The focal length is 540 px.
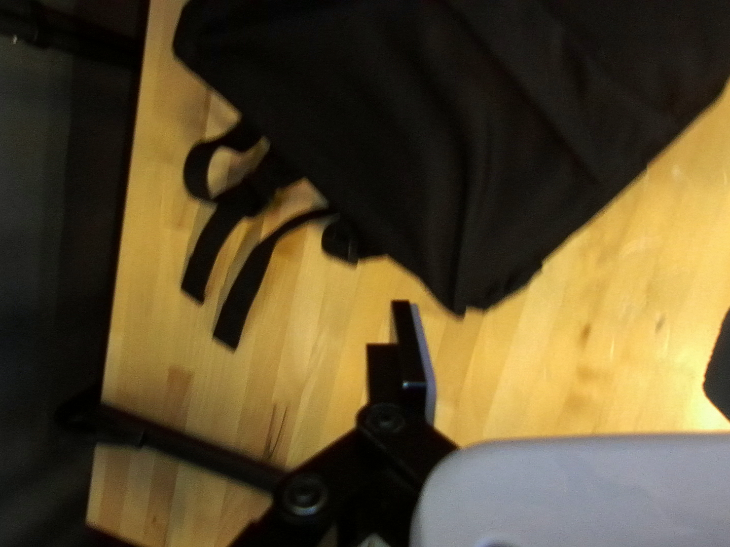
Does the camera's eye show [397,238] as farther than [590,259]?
No

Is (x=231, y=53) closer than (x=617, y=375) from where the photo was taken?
Yes

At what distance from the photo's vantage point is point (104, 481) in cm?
58.8

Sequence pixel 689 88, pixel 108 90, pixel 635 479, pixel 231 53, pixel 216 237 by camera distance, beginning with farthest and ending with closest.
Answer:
pixel 108 90 > pixel 216 237 > pixel 231 53 > pixel 689 88 > pixel 635 479

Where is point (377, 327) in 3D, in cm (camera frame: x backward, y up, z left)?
(-48.7, -5.0, -1.2)

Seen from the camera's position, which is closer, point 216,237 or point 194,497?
point 216,237

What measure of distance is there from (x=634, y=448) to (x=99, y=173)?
0.752 metres

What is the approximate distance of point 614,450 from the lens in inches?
3.09

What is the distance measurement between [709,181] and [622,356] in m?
0.149

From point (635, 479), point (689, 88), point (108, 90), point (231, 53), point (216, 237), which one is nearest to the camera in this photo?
point (635, 479)

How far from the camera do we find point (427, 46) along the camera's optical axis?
0.336 metres

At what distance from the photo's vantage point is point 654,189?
419mm

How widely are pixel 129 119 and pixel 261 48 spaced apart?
23.4 cm

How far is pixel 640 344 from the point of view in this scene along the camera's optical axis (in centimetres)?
43.9

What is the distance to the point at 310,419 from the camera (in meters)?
0.518

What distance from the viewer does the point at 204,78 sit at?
0.383 meters

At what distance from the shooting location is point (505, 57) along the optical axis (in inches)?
13.15

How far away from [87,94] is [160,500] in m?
0.494

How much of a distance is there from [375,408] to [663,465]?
51mm

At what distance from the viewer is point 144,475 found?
1.886 feet

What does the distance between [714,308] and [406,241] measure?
25.0 centimetres

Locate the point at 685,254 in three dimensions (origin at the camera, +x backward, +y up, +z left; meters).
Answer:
(-0.422, 0.014, -0.247)

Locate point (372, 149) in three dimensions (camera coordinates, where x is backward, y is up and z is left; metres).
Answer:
(-0.370, 0.086, -0.005)
